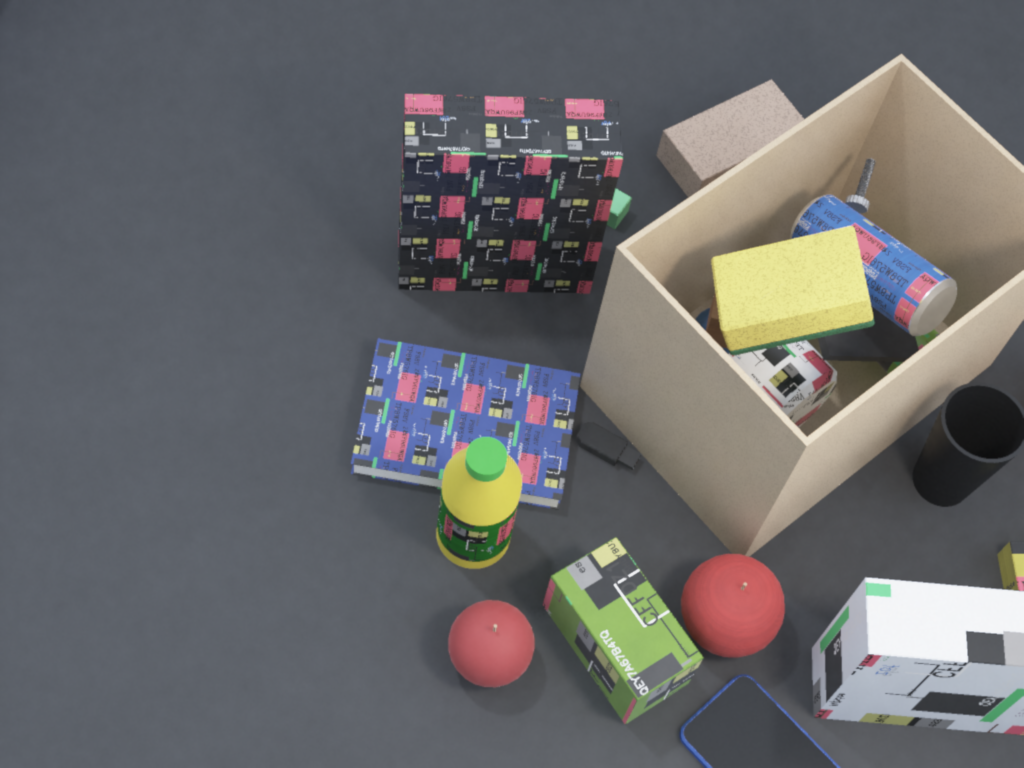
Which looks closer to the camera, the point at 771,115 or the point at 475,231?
the point at 475,231

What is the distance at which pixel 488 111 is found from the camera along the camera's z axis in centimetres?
128.0

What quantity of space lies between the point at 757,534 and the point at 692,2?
577 millimetres

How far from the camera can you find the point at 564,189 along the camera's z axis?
1.304m

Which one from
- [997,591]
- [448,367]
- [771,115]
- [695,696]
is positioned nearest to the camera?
[997,591]

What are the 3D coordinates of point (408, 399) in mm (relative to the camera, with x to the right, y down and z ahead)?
(-84, 13, 1363)

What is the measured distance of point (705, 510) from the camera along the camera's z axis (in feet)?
4.403

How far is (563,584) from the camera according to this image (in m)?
1.252

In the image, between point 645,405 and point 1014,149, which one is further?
point 1014,149

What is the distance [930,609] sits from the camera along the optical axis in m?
1.170

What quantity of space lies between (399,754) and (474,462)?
232 mm

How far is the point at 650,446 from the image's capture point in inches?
53.48

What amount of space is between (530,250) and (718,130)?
0.760ft

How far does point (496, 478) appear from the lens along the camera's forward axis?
120.9 centimetres

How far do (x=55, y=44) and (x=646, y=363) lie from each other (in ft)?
2.108

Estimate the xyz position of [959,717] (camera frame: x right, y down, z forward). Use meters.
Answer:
(0.338, 0.252, 1.266)

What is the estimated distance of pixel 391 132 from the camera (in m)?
1.508

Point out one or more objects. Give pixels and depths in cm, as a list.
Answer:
- cup (978, 432): 135.8 cm
